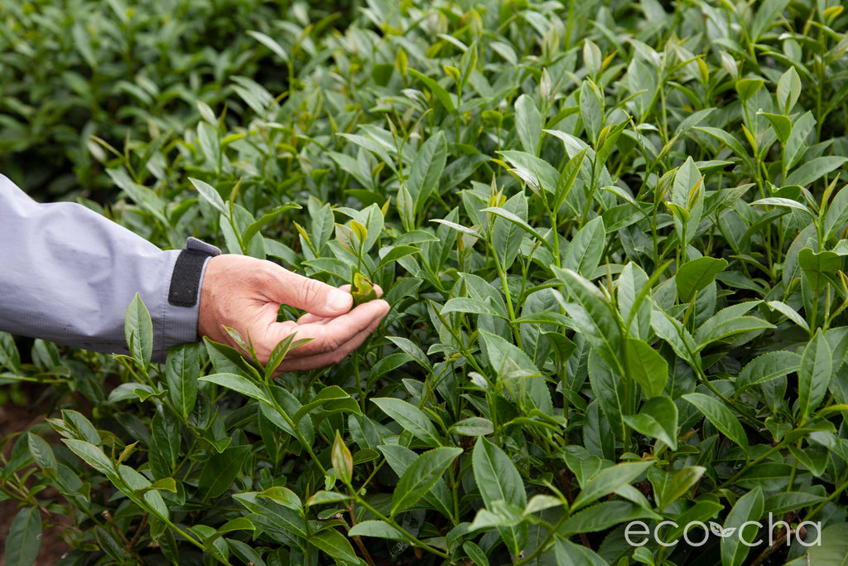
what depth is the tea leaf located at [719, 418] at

about 32.7 in

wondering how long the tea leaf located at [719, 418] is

about 2.5 in

